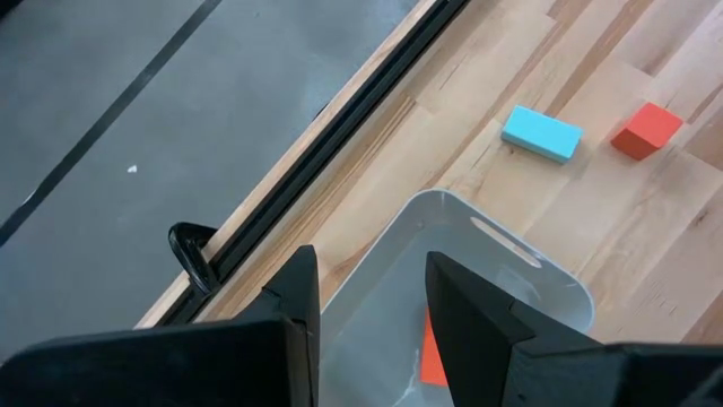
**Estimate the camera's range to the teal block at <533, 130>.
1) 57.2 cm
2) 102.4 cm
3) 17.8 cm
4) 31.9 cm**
4)

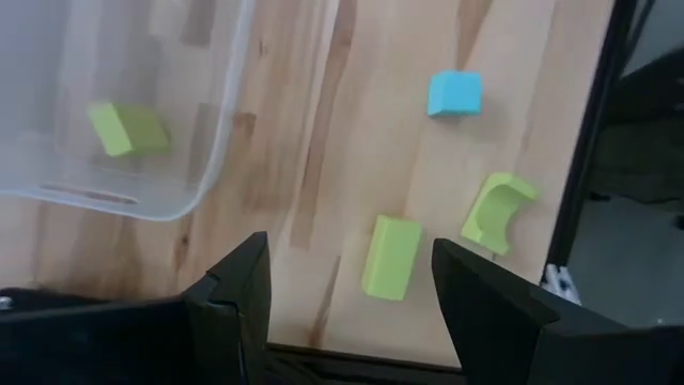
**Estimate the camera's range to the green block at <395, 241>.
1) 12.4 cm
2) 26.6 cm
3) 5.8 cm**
2)

